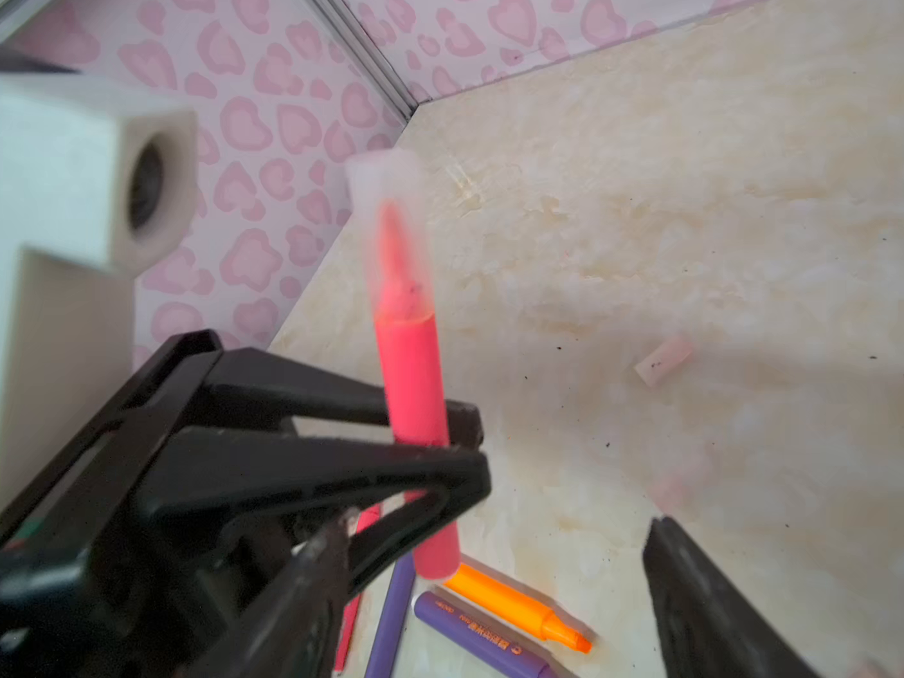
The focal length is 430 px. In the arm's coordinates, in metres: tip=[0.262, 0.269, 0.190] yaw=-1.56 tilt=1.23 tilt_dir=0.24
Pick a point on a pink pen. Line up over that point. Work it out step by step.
Pink pen: pixel (404, 318)
Going straight down, the gripper lands at: (692, 618)
Error right in the picture ~ -0.007 m
Error up in the picture ~ 0.042 m
Picture right, in the arm's axes = (cos(yaw), sin(yaw)) = (cos(-1.56), sin(-1.56)) = (0.011, -1.000)
Picture up, in the arm's axes = (-sin(yaw), cos(yaw)) = (1.000, 0.011)
Move = error right * picture right + error up * picture up = -0.007 * (0.011, -1.000) + 0.042 * (1.000, 0.011) = (0.042, 0.007) m
Goal = tip + move = (0.262, 0.269) + (0.042, 0.007) = (0.304, 0.276) m
Length of the move = sqrt(0.042**2 + 0.007**2) = 0.043 m
Lined up to begin with (within 0.02 m)? 0.043 >= 0.02, so no
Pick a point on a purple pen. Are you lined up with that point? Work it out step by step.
Purple pen: pixel (478, 635)
Going straight down, the gripper lands at: (692, 618)
Error right in the picture ~ -0.119 m
Error up in the picture ~ -0.003 m
Picture right, in the arm's axes = (cos(yaw), sin(yaw)) = (cos(-1.56), sin(-1.56)) = (0.011, -1.000)
Picture up, in the arm's axes = (-sin(yaw), cos(yaw)) = (1.000, 0.011)
Move = error right * picture right + error up * picture up = -0.119 * (0.011, -1.000) + (-0.003) * (1.000, 0.011) = (-0.004, 0.119) m
Goal = tip + move = (0.262, 0.269) + (-0.004, 0.119) = (0.258, 0.388) m
Length of the move = sqrt((-0.004)**2 + 0.119**2) = 0.119 m
Lined up (within 0.02 m)? 0.119 >= 0.02, so no
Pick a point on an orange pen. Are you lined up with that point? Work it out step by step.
Orange pen: pixel (512, 605)
Going straight down, the gripper lands at: (692, 618)
Error right in the picture ~ -0.096 m
Error up in the picture ~ 0.010 m
Picture right, in the arm's axes = (cos(yaw), sin(yaw)) = (cos(-1.56), sin(-1.56)) = (0.011, -1.000)
Picture up, in the arm's axes = (-sin(yaw), cos(yaw)) = (1.000, 0.011)
Move = error right * picture right + error up * picture up = -0.096 * (0.011, -1.000) + 0.010 * (1.000, 0.011) = (0.009, 0.096) m
Goal = tip + move = (0.262, 0.269) + (0.009, 0.096) = (0.271, 0.365) m
Length of the move = sqrt(0.009**2 + 0.096**2) = 0.096 m
Lined up (within 0.02 m)? 0.096 >= 0.02, so no
